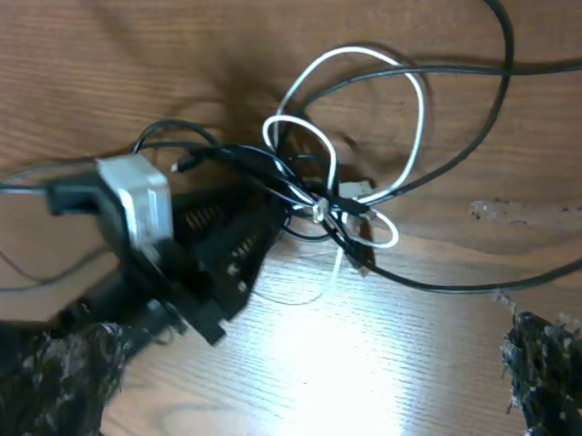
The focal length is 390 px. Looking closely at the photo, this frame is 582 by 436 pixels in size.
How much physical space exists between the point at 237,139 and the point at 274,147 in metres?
0.034

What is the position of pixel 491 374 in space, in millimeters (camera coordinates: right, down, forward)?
(152, 119, 294)

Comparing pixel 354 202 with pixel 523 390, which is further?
pixel 354 202

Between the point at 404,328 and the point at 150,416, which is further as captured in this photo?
the point at 150,416

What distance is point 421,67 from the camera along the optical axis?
10.63 inches

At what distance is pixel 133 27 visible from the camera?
1.115 ft

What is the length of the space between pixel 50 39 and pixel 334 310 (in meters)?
0.362

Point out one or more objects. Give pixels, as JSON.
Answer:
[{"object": "black cable", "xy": [485, 288]}]

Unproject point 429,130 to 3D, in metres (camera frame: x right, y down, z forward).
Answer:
(0.099, -0.063, 0.277)

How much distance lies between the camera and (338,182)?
0.304m

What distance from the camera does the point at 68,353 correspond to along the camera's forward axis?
0.079 meters

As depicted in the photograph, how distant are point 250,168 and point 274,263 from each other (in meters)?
0.083

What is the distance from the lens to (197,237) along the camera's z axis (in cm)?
26.4

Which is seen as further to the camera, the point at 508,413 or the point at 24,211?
the point at 24,211

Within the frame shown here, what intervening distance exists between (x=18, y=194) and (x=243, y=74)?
0.289 meters

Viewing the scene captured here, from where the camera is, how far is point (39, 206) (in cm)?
41.7

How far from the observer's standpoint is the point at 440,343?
302 mm

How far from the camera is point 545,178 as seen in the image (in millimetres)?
258
